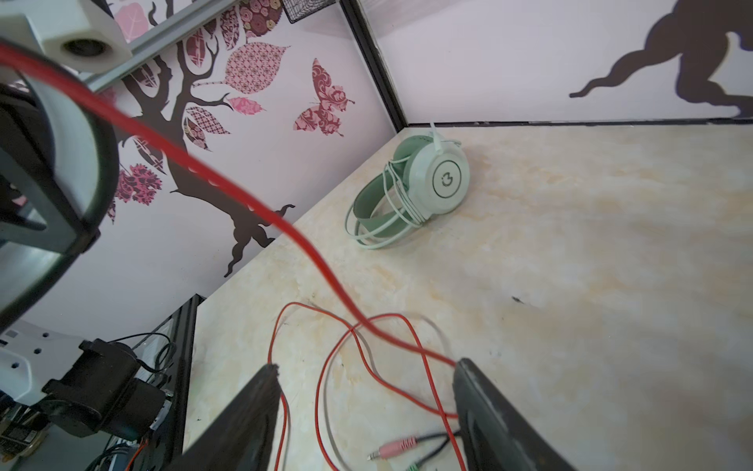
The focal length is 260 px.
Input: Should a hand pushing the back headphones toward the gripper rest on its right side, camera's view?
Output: Yes.
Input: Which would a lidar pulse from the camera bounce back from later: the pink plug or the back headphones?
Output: The back headphones.
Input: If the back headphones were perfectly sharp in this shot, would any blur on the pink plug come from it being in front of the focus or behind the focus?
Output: In front of the focus.
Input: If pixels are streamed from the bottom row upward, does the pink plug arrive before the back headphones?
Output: Yes.
